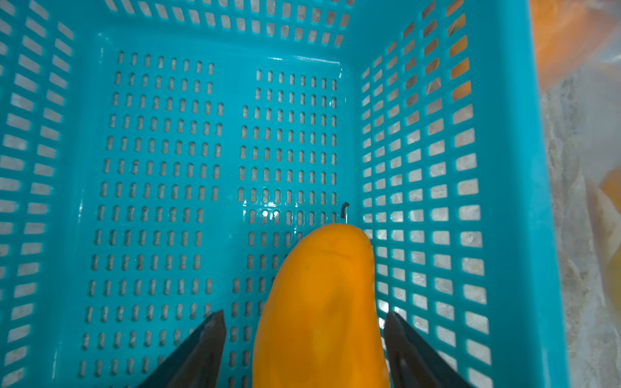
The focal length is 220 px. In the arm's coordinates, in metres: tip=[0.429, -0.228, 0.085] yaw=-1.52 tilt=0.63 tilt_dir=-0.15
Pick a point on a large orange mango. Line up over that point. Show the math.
Large orange mango: pixel (318, 342)
Where the gripper would land: (301, 308)
Offset right in the picture ≈ 0.007 m
Offset up in the picture ≈ -0.014 m
Picture right, in the arm's axes = (cos(yaw), sin(yaw)) = (cos(-1.52), sin(-1.52)) = (0.051, -0.999)
Picture up, in the arm's axes = (-sin(yaw), cos(yaw)) = (0.999, 0.051)
Move = offset right · picture right + offset up · picture up = 0.007 · (0.051, -0.999) + (-0.014) · (0.999, 0.051) = (-0.014, -0.008) m
Goal = tip + move = (0.429, -0.228) + (-0.014, -0.008) = (0.415, -0.236) m
Distance to move = √((-0.014)² + (-0.008)²) = 0.016 m
Lined up before the move (within 0.02 m)? 0.016 < 0.02, so yes
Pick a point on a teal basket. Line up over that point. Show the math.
Teal basket: pixel (199, 124)
Where the gripper would land: (301, 308)
Offset right in the picture ≈ -0.070 m
Offset up in the picture ≈ 0.111 m
Picture right, in the arm's axes = (cos(yaw), sin(yaw)) = (cos(-1.52), sin(-1.52)) = (0.051, -0.999)
Picture up, in the arm's axes = (-sin(yaw), cos(yaw)) = (0.999, 0.051)
Move = offset right · picture right + offset up · picture up = -0.070 · (0.051, -0.999) + 0.111 · (0.999, 0.051) = (0.107, 0.076) m
Goal = tip + move = (0.429, -0.228) + (0.107, 0.076) = (0.536, -0.152) m
Distance to move = √(0.107² + 0.076²) = 0.131 m
Lined up before the move (within 0.02 m)? 0.131 ≥ 0.02, so no
